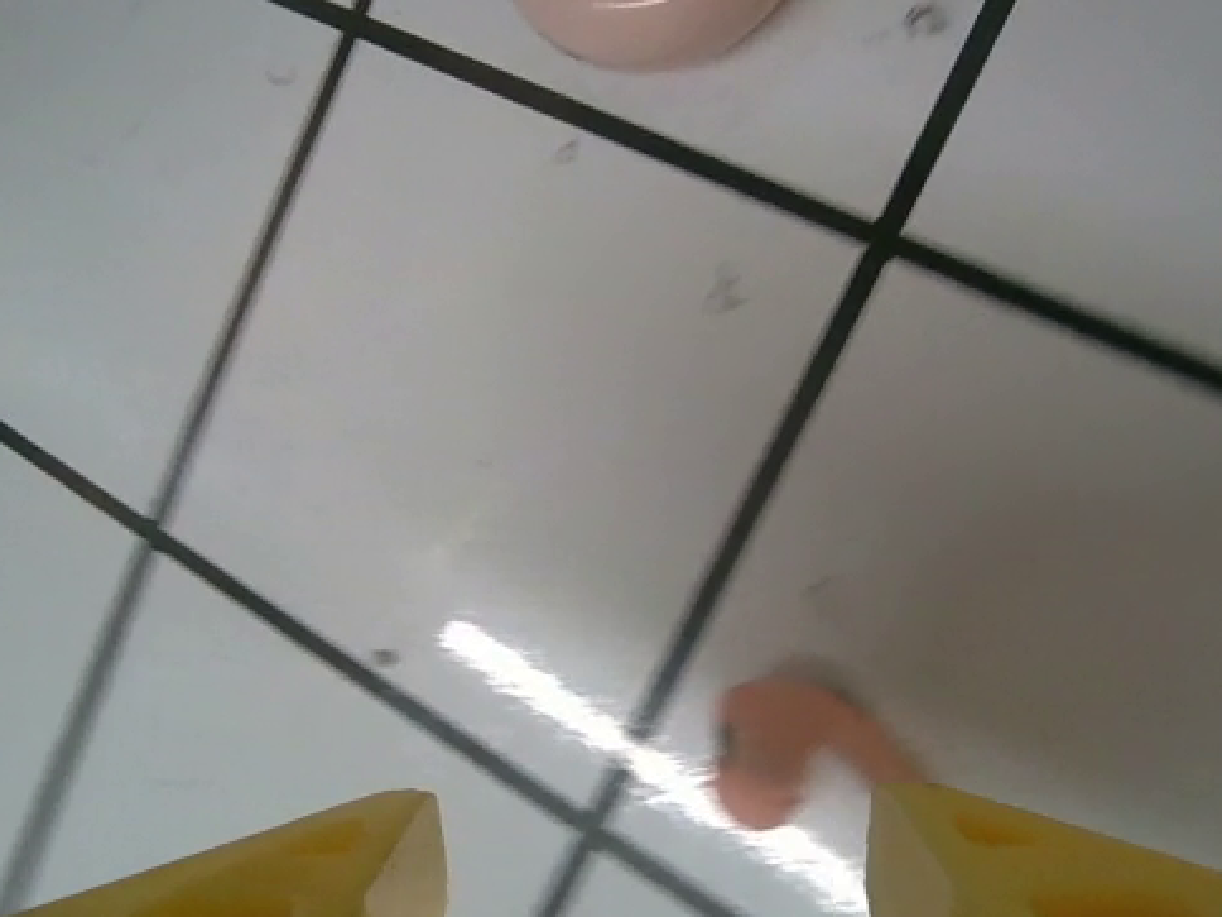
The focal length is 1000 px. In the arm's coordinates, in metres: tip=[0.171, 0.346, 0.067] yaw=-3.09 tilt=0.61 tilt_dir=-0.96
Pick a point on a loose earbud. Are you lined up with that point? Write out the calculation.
Loose earbud: at (766, 751)
Spot straight below the gripper: (789, 718)
Error right in the picture: about -0.003 m
Error up in the picture: about -0.005 m
Picture right, in the arm's axes = (cos(yaw), sin(yaw)) = (cos(-3.09), sin(-3.09)) = (-0.999, -0.052)
Picture up, in the arm's axes = (-sin(yaw), cos(yaw)) = (0.052, -0.999)
Move = error right * picture right + error up * picture up = -0.003 * (-0.999, -0.052) + (-0.005) * (0.052, -0.999) = (0.003, 0.005) m
Target = tip + move = (0.171, 0.346) + (0.003, 0.005) = (0.174, 0.351) m
Distance to move = sqrt(0.003^2 + 0.005^2) = 0.006 m
Lined up (within 0.02 m)? 0.006 < 0.02, so yes
